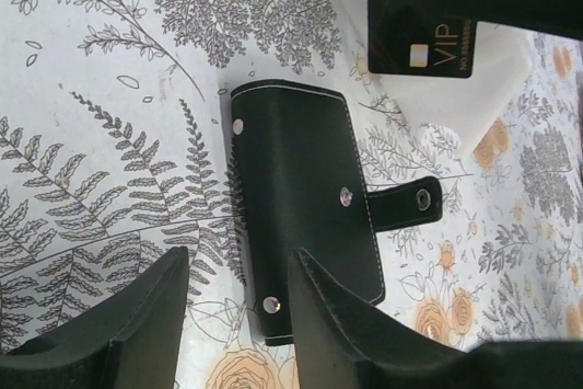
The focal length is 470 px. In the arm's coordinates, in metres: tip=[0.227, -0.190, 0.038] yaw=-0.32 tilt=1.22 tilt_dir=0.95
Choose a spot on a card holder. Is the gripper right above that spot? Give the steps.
Card holder: pixel (313, 210)
Spot straight below the gripper: (182, 265)
Offset right in the image ≈ 0.050 m
Offset up in the image ≈ 0.025 m
Image right, in the arm's axes = (cos(yaw), sin(yaw)) = (cos(-0.32), sin(-0.32)) = (0.949, -0.315)
Image up, in the arm's axes = (-sin(yaw), cos(yaw)) = (0.315, 0.949)
Move = offset right · image right + offset up · image up = 0.050 · (0.949, -0.315) + 0.025 · (0.315, 0.949) = (0.055, 0.008) m
New position = tip + move = (0.227, -0.190) + (0.055, 0.008) = (0.282, -0.182) m
Length of the move = √(0.055² + 0.008²) = 0.056 m
Lined up (within 0.02 m)? 0.056 ≥ 0.02, so no
